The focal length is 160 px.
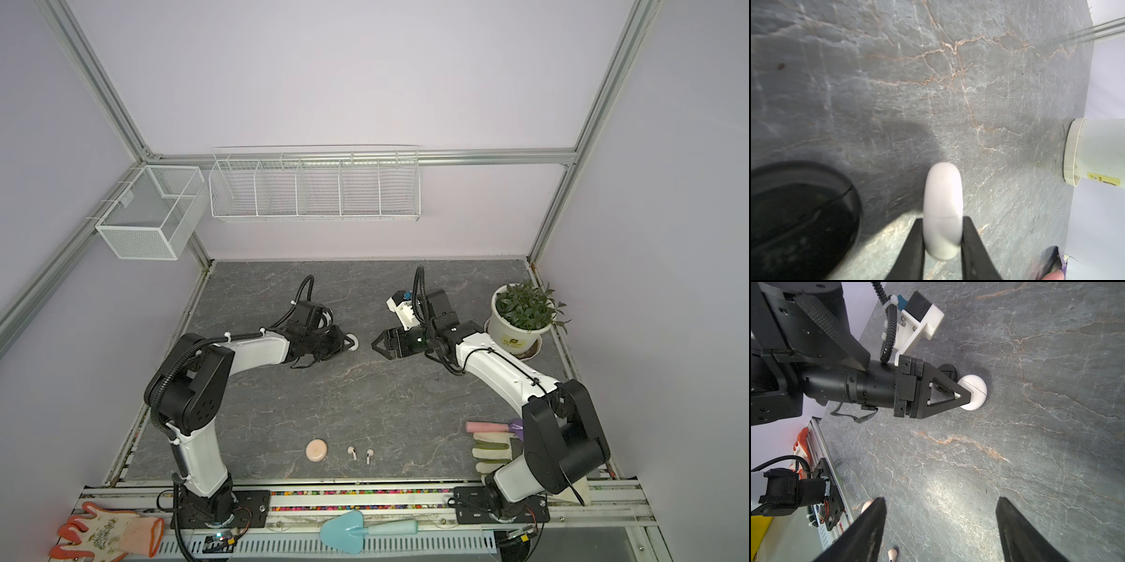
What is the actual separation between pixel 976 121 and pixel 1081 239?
696 millimetres

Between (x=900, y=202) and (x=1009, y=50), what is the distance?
17.4cm

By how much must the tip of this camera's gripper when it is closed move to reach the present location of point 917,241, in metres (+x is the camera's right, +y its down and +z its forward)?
(-0.009, -0.007, -0.023)

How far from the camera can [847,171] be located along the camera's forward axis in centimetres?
8.1

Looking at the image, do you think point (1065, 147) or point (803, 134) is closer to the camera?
point (803, 134)

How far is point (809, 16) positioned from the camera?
65mm

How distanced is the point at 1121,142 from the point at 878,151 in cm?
44.7

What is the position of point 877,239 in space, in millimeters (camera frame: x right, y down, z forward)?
(-36, 55, 95)

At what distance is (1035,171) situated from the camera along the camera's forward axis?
25.3cm

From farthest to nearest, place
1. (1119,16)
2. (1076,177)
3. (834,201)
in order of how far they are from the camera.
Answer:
(1119,16) > (1076,177) > (834,201)

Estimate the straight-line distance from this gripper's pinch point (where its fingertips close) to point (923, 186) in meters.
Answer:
0.03

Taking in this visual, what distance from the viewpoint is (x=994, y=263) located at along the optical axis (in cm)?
19.6

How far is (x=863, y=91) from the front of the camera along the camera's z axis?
81 mm

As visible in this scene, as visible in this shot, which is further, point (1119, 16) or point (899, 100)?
point (1119, 16)

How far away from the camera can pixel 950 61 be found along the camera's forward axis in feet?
0.38

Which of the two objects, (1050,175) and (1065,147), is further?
(1065,147)

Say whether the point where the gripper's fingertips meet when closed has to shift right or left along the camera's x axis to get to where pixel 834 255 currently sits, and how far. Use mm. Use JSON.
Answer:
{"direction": "left", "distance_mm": 41}

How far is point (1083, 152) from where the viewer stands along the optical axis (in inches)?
13.55

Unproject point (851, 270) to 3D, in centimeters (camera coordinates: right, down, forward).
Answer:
(-4.7, 6.7, 8.7)

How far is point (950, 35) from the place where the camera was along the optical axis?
0.11 meters

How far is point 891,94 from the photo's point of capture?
0.298 feet

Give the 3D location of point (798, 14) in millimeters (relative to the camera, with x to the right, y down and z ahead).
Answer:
(-56, -47, 63)

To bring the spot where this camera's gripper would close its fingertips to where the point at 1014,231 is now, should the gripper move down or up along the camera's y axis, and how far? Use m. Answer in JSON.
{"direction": "down", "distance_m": 0.071}

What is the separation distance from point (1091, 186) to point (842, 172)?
0.72m

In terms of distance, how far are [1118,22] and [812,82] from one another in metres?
0.76

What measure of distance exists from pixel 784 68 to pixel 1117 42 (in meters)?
0.78

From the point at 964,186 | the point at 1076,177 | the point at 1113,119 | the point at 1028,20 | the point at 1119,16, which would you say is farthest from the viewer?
the point at 1119,16
